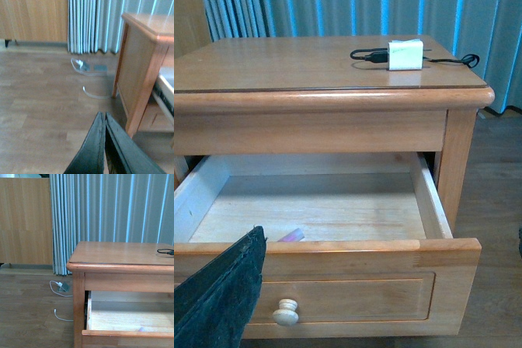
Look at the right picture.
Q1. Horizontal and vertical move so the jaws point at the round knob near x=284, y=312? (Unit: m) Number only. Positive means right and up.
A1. [-0.082, -0.200]

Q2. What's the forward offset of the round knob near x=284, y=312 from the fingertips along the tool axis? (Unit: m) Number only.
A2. 0.108

